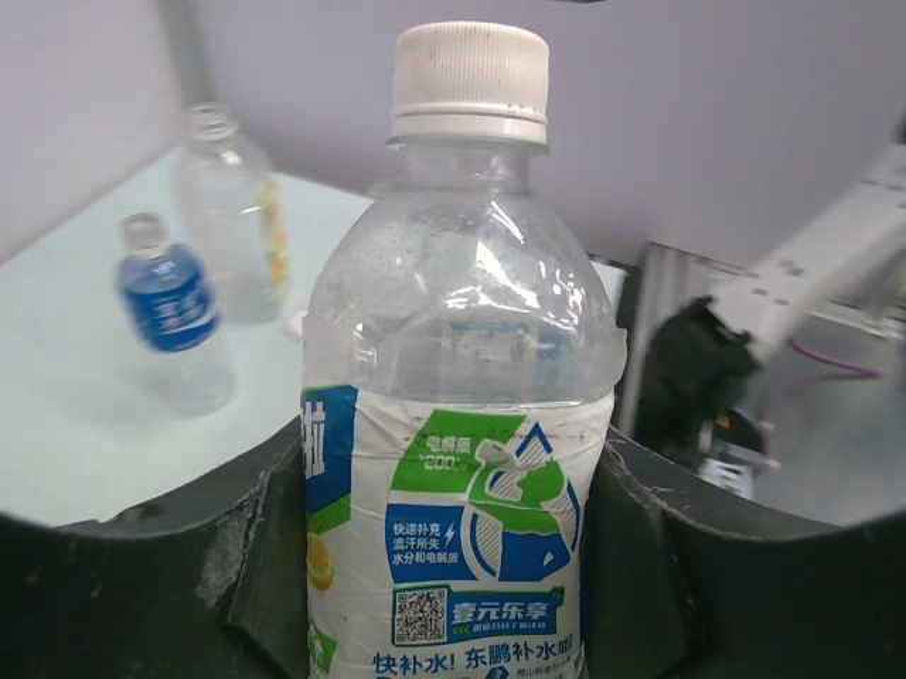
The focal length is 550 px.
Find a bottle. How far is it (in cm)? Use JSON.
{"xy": [467, 347], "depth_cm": 9.3}
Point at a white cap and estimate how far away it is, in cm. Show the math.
Location: (470, 78)
Endpoints: (393, 81), (546, 84)
Size in the image = √((546 − 393)² + (84 − 81)²) = 153 px
Real size ≈ 2.9 cm
Distance from the camera = focal length × real size / size in the image = 550 × 2.9 / 153 = 10.4 cm
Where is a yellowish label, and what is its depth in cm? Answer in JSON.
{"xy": [269, 197], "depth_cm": 54.5}
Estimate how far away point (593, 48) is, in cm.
63.8
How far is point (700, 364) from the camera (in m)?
0.464
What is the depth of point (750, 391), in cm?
61.9
